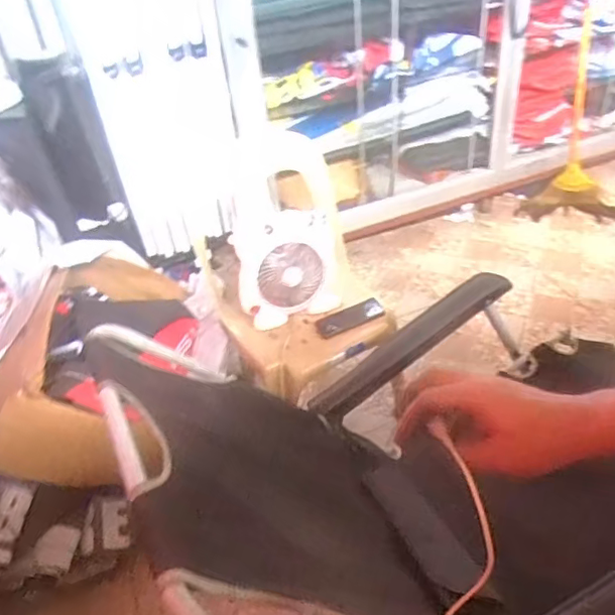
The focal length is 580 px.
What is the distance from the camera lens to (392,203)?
2.35 m

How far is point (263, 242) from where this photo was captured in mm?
1361

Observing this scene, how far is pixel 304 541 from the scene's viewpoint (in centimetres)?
71.9

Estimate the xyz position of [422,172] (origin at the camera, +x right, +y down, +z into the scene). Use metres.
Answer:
(0.478, -0.558, 2.414)

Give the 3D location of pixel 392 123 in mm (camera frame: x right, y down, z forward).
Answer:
(316, -683, 2161)

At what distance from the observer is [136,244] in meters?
2.06

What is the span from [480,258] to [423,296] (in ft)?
1.21

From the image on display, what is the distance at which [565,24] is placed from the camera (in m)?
2.24

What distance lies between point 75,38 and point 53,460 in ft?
3.86

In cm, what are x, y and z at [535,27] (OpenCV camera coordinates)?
(84.3, -103.3, 215.0)

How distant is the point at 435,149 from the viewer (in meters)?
2.34

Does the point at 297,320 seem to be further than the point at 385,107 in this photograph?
No

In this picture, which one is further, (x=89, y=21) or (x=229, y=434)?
(x=89, y=21)

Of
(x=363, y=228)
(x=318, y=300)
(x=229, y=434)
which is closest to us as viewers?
(x=229, y=434)

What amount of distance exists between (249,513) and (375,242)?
1719 mm

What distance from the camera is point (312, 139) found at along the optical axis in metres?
2.12

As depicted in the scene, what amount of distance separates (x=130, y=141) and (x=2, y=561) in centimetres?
125.7

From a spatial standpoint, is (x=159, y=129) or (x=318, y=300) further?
(x=159, y=129)

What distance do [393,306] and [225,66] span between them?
37.24 inches

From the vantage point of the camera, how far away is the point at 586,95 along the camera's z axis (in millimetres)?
2472

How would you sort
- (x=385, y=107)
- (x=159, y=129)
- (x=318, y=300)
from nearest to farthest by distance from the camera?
(x=318, y=300) < (x=159, y=129) < (x=385, y=107)

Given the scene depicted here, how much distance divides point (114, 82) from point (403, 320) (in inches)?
46.85

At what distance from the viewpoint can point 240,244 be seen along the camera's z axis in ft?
4.48
